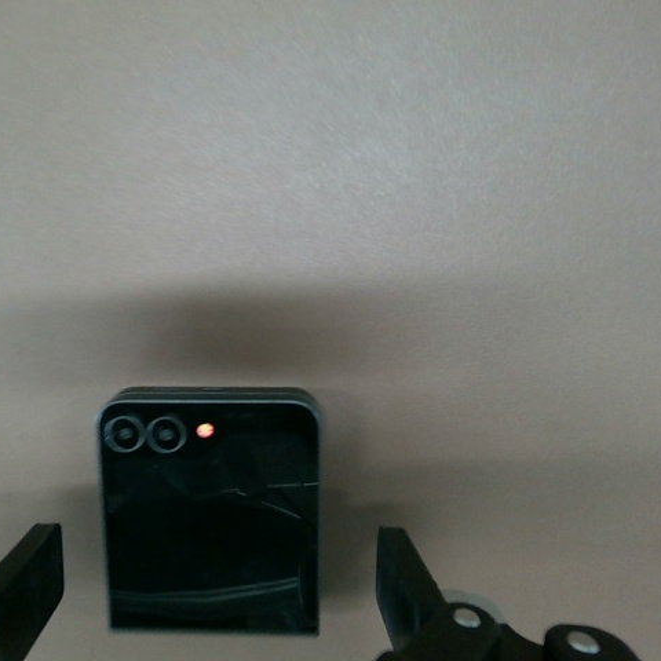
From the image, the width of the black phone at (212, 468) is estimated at 70mm.
